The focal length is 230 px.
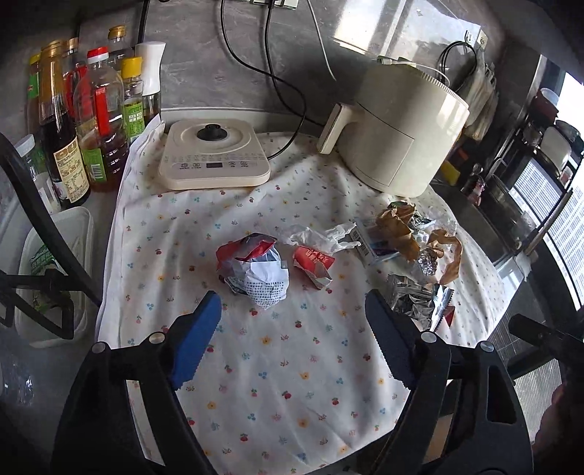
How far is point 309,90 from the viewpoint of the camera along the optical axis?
1.469ft

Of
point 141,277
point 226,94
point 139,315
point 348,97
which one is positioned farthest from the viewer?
point 348,97

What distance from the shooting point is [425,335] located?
0.229 ft

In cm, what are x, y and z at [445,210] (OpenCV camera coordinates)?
(37.0, -5.7, 44.4)

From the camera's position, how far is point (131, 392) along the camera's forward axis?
4.63 inches

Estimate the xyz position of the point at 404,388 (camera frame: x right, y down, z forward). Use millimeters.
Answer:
(123, 168, 179)

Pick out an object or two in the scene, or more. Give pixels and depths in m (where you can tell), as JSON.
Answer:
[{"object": "flowered cloth", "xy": [276, 365], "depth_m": 0.179}, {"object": "white tub", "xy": [73, 234]}, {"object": "induction cooker", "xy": [215, 156], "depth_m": 0.324}, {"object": "cream air fryer", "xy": [400, 135], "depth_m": 0.327}, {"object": "small red wrapper", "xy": [314, 261], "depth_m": 0.246}, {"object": "sauce bottles", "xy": [80, 120]}]

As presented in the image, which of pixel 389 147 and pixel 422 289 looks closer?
pixel 422 289

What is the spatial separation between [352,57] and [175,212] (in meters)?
0.507

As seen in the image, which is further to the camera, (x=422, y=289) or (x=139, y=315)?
(x=422, y=289)

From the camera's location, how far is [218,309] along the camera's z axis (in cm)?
10.8

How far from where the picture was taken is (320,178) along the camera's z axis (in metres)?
0.401

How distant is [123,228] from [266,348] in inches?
8.32

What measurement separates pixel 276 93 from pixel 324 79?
0.398 feet

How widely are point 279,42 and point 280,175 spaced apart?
0.986 feet

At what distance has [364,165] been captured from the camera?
40.1 cm

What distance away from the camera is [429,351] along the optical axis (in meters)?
0.061

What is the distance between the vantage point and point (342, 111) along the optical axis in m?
0.359
